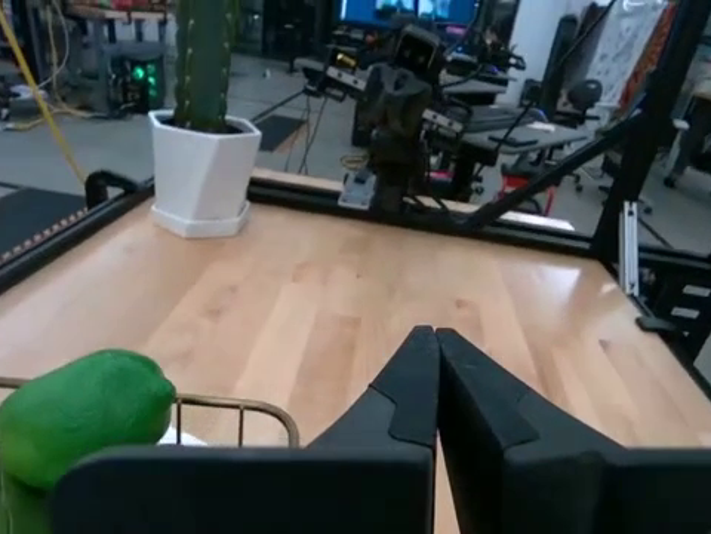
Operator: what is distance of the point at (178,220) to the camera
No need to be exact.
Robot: Approx. 64 centimetres.
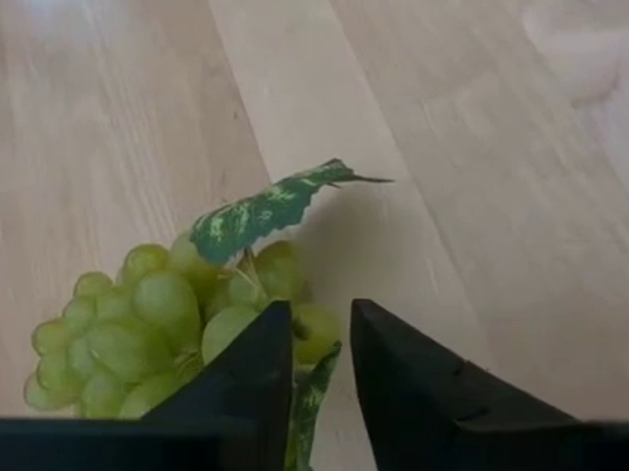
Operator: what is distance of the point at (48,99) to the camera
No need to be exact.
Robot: Approx. 25 centimetres.
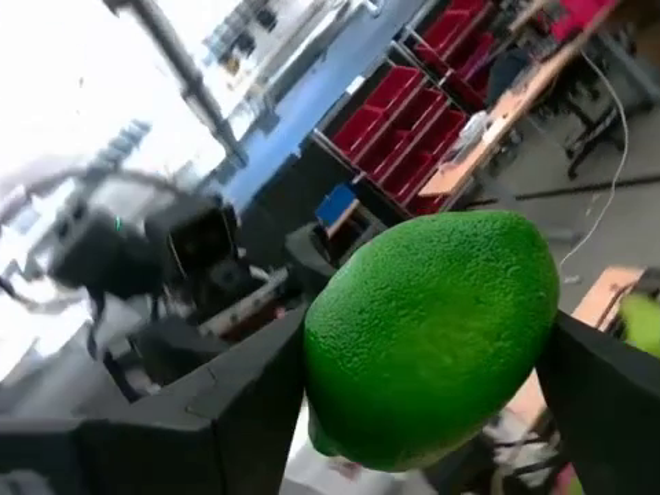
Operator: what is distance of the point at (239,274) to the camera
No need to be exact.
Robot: Approx. 34 centimetres.
